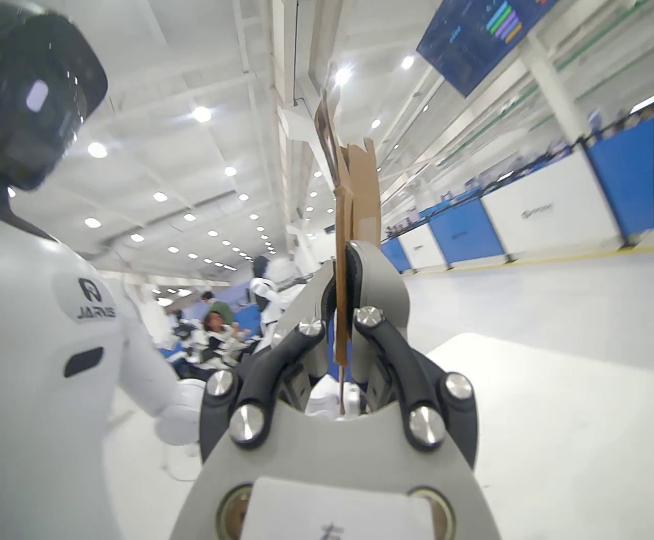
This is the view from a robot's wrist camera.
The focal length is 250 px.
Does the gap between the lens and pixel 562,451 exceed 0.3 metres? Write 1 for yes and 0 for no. 1
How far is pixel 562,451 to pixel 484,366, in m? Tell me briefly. The 3D distance between pixel 562,451 and pixel 484,366 comes to 0.33 metres.
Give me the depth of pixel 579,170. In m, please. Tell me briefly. Looking through the camera, pixel 579,170 is about 2.42 metres away.
